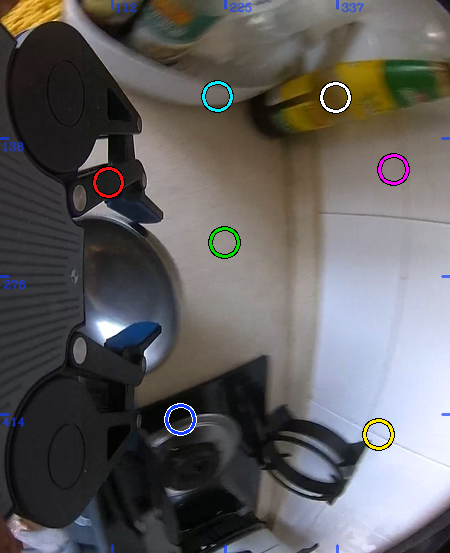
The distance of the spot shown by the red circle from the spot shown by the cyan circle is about 22 centimetres.
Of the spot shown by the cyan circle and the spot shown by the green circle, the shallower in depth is the spot shown by the cyan circle.
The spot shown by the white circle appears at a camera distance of 19 centimetres.
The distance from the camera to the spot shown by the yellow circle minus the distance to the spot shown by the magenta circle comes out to 7 centimetres.
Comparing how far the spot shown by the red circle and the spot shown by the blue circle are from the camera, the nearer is the spot shown by the red circle.
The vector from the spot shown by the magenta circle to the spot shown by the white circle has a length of 11 centimetres.
